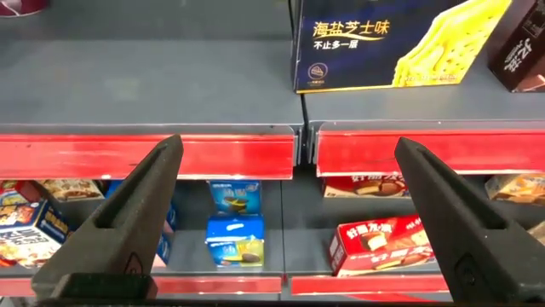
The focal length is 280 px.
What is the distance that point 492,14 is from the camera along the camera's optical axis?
0.21m

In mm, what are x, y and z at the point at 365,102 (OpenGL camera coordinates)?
(81, 43, -239)

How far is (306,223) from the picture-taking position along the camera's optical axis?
1.993 ft

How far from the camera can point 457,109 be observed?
0.23 metres

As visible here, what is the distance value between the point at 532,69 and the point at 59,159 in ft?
1.32

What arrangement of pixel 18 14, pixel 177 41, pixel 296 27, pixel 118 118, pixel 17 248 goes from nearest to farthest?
pixel 296 27, pixel 118 118, pixel 177 41, pixel 18 14, pixel 17 248

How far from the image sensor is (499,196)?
0.61 meters

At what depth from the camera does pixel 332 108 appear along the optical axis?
0.23m

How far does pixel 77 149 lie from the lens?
231 millimetres

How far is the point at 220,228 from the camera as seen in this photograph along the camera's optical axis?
1.536 feet

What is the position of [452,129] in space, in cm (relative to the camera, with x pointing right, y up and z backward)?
(14.5, 1.9, -22.0)

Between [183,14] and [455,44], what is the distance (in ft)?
1.02

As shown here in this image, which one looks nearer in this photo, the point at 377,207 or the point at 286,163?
the point at 286,163

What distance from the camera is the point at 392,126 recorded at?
223 millimetres

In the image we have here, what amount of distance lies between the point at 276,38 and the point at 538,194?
26.72 inches

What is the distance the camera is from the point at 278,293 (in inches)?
22.58

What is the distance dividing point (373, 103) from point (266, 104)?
9.2 centimetres

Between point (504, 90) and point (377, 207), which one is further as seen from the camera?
point (377, 207)

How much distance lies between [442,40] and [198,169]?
8.82 inches

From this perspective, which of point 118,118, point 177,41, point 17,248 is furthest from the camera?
point 17,248

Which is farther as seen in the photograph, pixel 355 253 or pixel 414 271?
pixel 414 271

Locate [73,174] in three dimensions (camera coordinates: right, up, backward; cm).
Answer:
(-17.4, -1.9, -24.3)

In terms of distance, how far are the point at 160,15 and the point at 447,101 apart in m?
0.35
